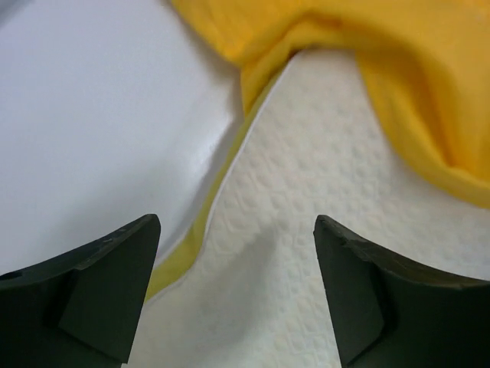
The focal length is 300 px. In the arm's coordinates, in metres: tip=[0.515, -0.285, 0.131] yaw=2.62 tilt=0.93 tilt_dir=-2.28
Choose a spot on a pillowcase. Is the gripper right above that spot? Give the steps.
Pillowcase: pixel (367, 54)
Going straight down, the gripper lands at: (221, 215)
Error right in the image ≈ 0.101 m
Error up in the image ≈ 0.111 m
Image right, in the arm's axes = (cos(yaw), sin(yaw)) = (cos(2.62), sin(2.62)) = (-0.867, 0.498)
Image up, in the arm's axes = (-sin(yaw), cos(yaw)) = (-0.498, -0.867)
Move = error right × image right + error up × image up = 0.101 × (-0.867, 0.498) + 0.111 × (-0.498, -0.867) = (-0.143, -0.046) m
Target = tip + move = (0.515, -0.285) + (-0.143, -0.046) = (0.372, -0.331) m
Distance to move = √((-0.143)² + (-0.046)²) = 0.150 m
Lined up (within 0.02 m)? 0.150 ≥ 0.02, so no
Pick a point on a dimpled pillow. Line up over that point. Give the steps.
Dimpled pillow: pixel (306, 230)
Going straight down, the gripper lands at: (221, 215)
Error right in the image ≈ 0.058 m
Error up in the image ≈ -0.011 m
Image right, in the arm's axes = (cos(yaw), sin(yaw)) = (cos(2.62), sin(2.62)) = (-0.867, 0.498)
Image up, in the arm's axes = (-sin(yaw), cos(yaw)) = (-0.498, -0.867)
Move = error right × image right + error up × image up = 0.058 × (-0.867, 0.498) + (-0.011) × (-0.498, -0.867) = (-0.045, 0.038) m
Target = tip + move = (0.515, -0.285) + (-0.045, 0.038) = (0.470, -0.247) m
Distance to move = √((-0.045)² + 0.038²) = 0.059 m
Lined up to begin with (within 0.02 m)? 0.059 ≥ 0.02, so no
